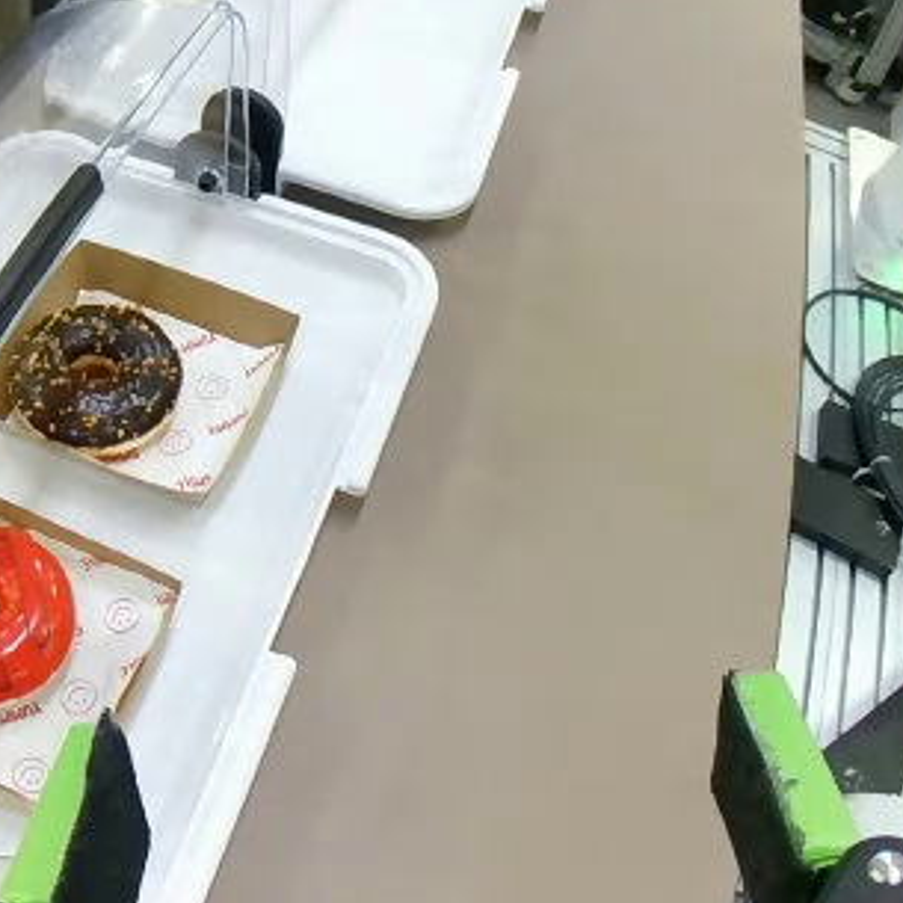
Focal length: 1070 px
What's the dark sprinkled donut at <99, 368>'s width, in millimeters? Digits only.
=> 92
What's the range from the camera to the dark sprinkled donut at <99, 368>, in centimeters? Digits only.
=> 57.2
